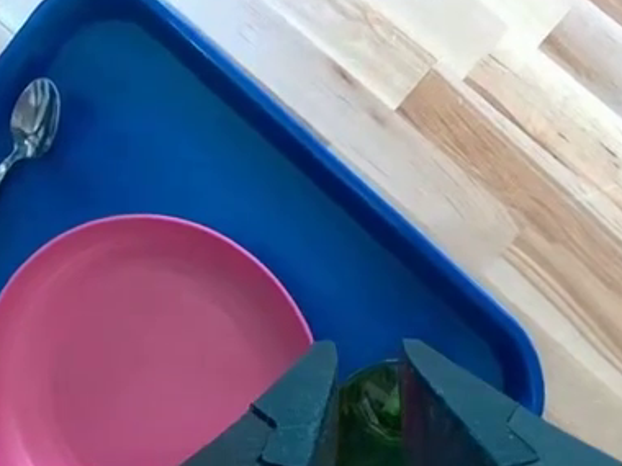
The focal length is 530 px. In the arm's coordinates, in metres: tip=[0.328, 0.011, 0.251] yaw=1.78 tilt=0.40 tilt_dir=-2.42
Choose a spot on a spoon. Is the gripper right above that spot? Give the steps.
Spoon: at (35, 116)
Where the gripper would land: (416, 294)
Offset right in the image ≈ -0.277 m
Offset up in the image ≈ 0.129 m
Image right, in the arm's axes = (cos(yaw), sin(yaw)) = (cos(1.78), sin(1.78)) = (-0.208, 0.978)
Image up, in the arm's axes = (-sin(yaw), cos(yaw)) = (-0.978, -0.208)
Move = offset right × image right + offset up × image up = -0.277 × (-0.208, 0.978) + 0.129 × (-0.978, -0.208) = (-0.069, -0.298) m
Goal = tip + move = (0.328, 0.011) + (-0.069, -0.298) = (0.259, -0.287) m
Length of the move = √((-0.069)² + (-0.298)²) = 0.306 m
Lined up (within 0.02 m)? 0.306 ≥ 0.02, so no
